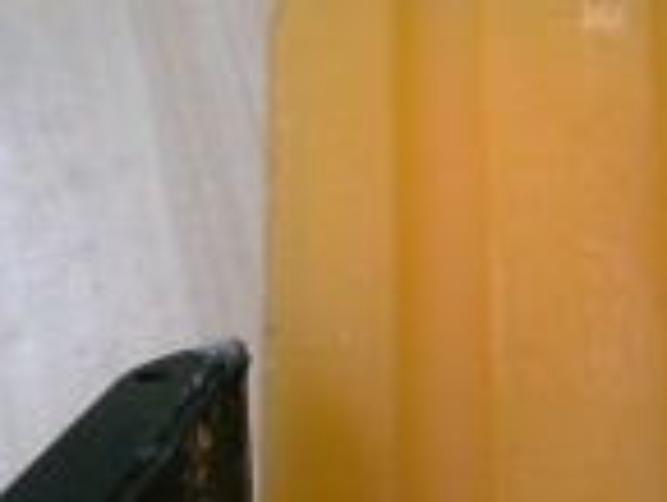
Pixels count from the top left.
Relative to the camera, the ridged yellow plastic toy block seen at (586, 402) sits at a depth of 0.106 meters.
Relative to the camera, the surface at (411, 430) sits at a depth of 0.109 meters.
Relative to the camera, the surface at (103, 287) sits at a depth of 0.209 meters.
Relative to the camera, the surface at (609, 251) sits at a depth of 0.110 meters.
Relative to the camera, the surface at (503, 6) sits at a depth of 0.120 meters.
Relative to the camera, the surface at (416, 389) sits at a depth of 0.110 meters.
